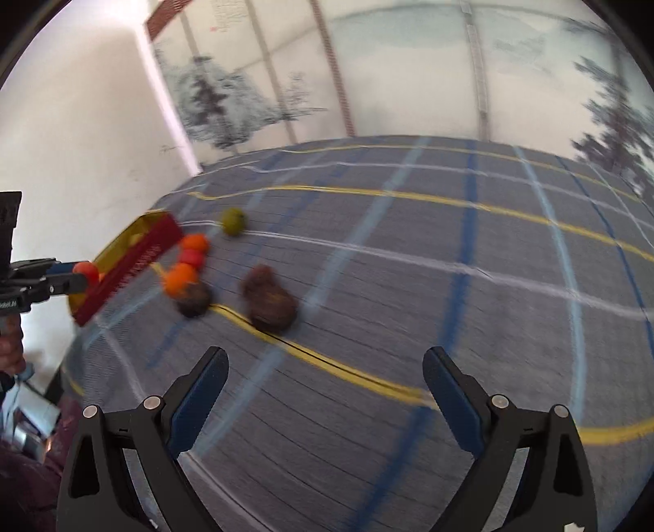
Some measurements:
**From the camera, how far is the brown fruits at pixel (269, 300)?
A) 10.4 centimetres
B) 17.4 centimetres
C) 29.1 centimetres
D) 48.8 centimetres**
B)

**quick q: pixel (444, 401) farther from cam than pixel (325, 215)?
A) No
B) Yes**
A)

**Taking 50 centimetres as the threshold, is the red box at pixel (130, 262) beyond it from the camera?
A) Yes
B) No**
B)

**Figure out whether pixel (523, 356) or pixel (219, 115) is nearer the camera.
A) pixel (219, 115)
B) pixel (523, 356)**
B)

**how far the red box at pixel (130, 262) from the brown fruits at pixel (269, 300)
A) 26.8 centimetres
B) 37.6 centimetres**
A)

**I need to know: is pixel (260, 242) over 15 centimetres from the camera?
A) No
B) Yes**
B)

**How long would a straight line from pixel (523, 356) to pixel (325, 215) be?
A) 24.4 centimetres
B) 49.8 centimetres**
A)

